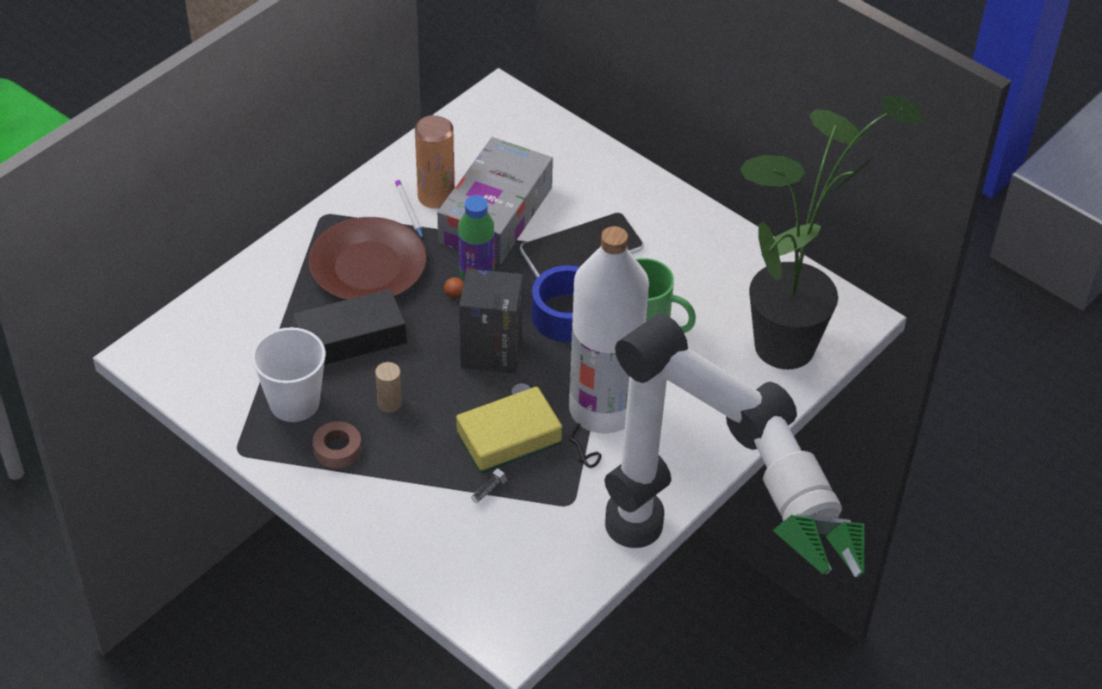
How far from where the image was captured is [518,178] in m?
2.66

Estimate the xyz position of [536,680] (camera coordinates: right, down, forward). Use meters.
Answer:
(-0.016, 0.387, 2.238)

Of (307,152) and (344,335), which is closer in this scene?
(344,335)

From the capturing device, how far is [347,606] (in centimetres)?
334.1

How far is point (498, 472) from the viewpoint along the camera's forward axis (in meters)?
2.38

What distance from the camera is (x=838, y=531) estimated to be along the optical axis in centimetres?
209.3

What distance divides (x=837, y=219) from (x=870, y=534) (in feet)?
2.04

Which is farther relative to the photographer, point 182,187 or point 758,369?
point 182,187

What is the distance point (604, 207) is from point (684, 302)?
0.28 meters

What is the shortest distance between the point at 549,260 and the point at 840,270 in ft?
1.45

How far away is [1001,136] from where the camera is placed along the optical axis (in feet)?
12.82

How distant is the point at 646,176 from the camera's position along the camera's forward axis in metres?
2.76

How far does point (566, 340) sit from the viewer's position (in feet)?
8.35

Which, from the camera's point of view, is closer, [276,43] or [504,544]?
[504,544]

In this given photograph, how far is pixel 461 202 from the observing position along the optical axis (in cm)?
263.0

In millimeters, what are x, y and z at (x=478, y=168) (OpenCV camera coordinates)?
(-100, -242, 2675)

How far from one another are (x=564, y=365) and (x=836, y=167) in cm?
45.0
